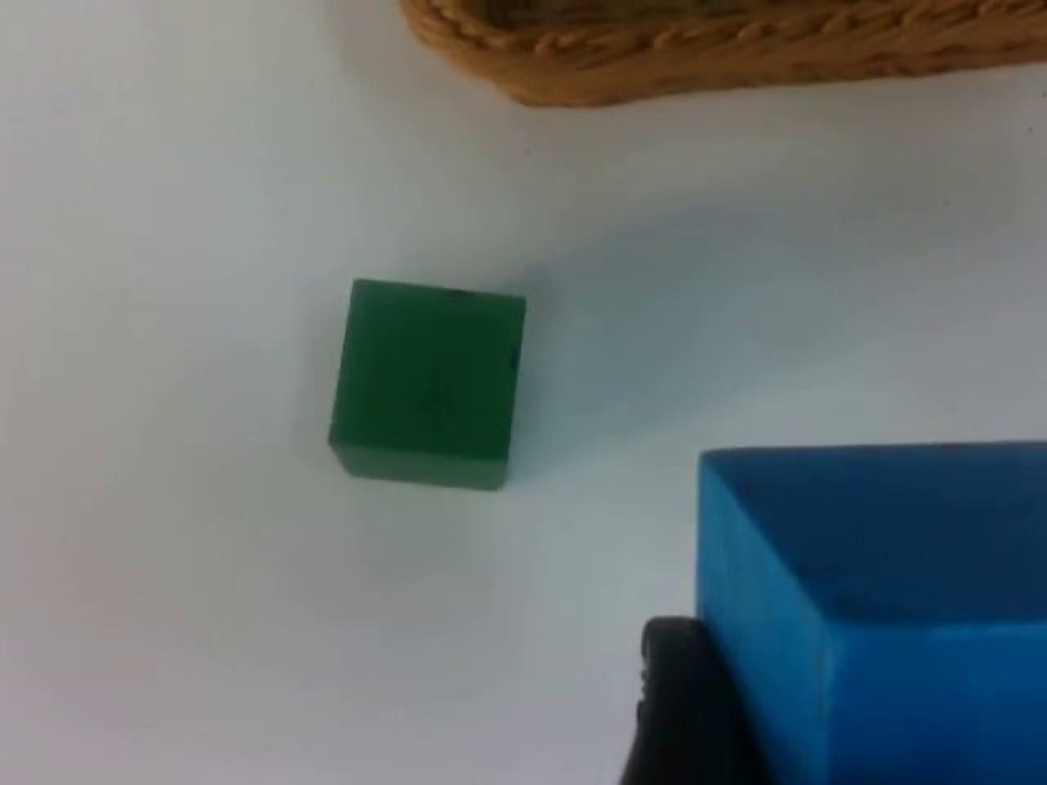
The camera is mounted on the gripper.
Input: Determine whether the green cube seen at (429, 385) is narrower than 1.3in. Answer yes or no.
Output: No.
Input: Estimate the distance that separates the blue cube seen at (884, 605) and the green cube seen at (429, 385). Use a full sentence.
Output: A straight line from the blue cube seen at (884, 605) to the green cube seen at (429, 385) would be 0.210m long.
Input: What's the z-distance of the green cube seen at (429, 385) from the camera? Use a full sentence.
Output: The camera is separated from the green cube seen at (429, 385) by 0.278m.
